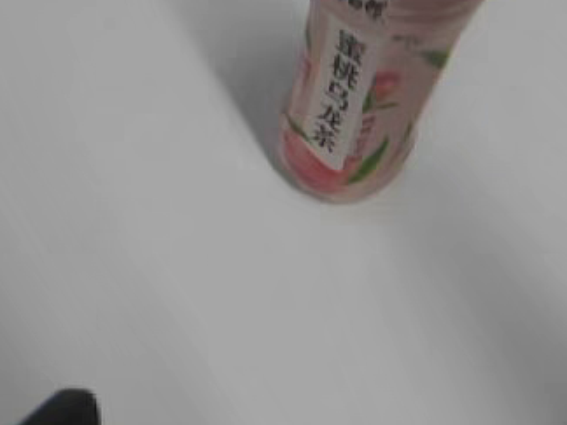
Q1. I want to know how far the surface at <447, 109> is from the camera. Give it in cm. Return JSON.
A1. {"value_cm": 43.4}

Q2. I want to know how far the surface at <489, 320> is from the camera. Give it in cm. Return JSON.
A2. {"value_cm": 39.0}

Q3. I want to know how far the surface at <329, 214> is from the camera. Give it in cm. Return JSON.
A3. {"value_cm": 40.4}

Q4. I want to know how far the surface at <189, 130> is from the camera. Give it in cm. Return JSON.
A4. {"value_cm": 41.7}

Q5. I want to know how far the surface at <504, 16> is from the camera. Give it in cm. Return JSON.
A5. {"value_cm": 46.0}

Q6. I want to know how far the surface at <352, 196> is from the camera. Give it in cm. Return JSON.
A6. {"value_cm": 39.7}

